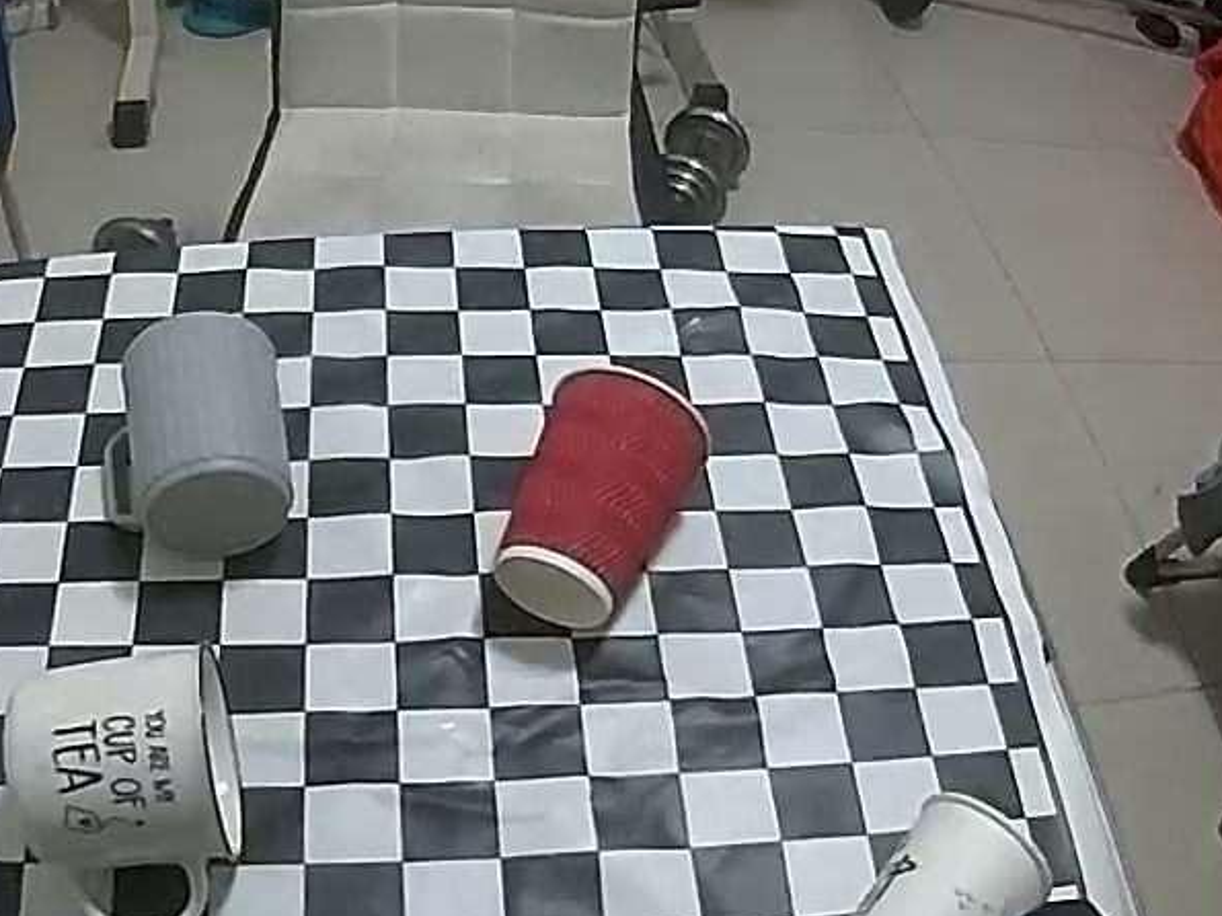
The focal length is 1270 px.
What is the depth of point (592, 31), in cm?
133.1
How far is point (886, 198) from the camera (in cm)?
206.2
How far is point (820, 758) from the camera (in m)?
0.61
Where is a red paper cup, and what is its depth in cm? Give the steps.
Location: (600, 489)
Edge pixels: (543, 622), (651, 378)
Size in the image = sqrt((651 - 543)**2 + (622 - 378)**2) = 267 px
Actual size ~ 13.4 cm
Depth = focal length * actual size / size in the image = 1270 * 13.4 / 267 = 63.7 cm
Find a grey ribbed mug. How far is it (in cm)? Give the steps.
Location: (206, 432)
Edge pixels: (184, 314), (207, 562)
Size in the image = sqrt((207 - 184)**2 + (562 - 314)**2) = 249 px
Actual size ~ 13.1 cm
Depth = focal length * actual size / size in the image = 1270 * 13.1 / 249 = 66.8 cm
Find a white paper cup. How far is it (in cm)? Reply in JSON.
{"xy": [935, 910], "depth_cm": 49.8}
